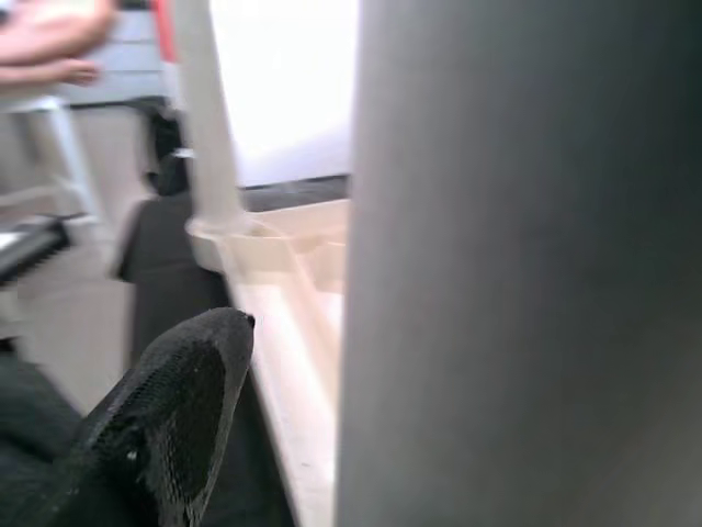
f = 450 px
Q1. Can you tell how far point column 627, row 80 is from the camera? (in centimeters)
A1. ~8.8 centimeters.

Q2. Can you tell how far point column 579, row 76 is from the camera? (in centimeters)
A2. ~8.5 centimeters.

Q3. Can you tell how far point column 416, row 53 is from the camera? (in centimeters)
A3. ~10.3 centimeters.

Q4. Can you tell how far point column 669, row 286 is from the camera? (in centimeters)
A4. ~9.9 centimeters.

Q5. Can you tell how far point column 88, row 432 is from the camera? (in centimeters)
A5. ~6.3 centimeters.

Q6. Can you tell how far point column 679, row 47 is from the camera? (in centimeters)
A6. ~10.0 centimeters.

